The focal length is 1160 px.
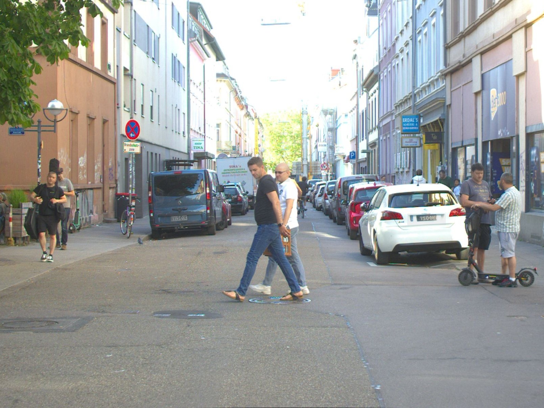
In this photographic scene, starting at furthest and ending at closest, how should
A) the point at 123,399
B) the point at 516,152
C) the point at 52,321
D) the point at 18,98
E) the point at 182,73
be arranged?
1. the point at 182,73
2. the point at 516,152
3. the point at 18,98
4. the point at 52,321
5. the point at 123,399

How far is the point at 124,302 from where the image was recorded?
48.6 feet

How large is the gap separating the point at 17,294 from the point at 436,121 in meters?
30.5

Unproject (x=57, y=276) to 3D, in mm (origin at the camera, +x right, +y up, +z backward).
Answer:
(-3380, -1131, -18461)

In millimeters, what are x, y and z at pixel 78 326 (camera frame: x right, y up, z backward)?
(-2022, -1273, -12185)

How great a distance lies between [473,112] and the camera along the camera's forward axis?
35.3 meters

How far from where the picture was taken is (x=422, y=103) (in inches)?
2000

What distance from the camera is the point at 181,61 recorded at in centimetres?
6316

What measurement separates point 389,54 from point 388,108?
410 cm

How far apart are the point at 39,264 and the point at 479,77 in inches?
703

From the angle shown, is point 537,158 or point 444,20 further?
point 444,20

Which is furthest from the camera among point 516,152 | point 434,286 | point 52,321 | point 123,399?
point 516,152

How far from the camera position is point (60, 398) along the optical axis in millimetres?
8300

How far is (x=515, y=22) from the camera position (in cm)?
2894

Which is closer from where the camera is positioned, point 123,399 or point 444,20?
point 123,399

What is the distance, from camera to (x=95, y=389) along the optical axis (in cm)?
862

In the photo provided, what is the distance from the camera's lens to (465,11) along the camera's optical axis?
37.5 metres

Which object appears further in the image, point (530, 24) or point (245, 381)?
point (530, 24)

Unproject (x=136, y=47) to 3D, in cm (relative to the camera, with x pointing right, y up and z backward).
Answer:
(-531, 608, -4555)

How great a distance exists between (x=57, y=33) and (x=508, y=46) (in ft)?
43.4

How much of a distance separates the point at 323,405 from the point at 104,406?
1.49m

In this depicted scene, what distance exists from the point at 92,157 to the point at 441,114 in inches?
565

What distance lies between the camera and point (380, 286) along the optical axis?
668 inches
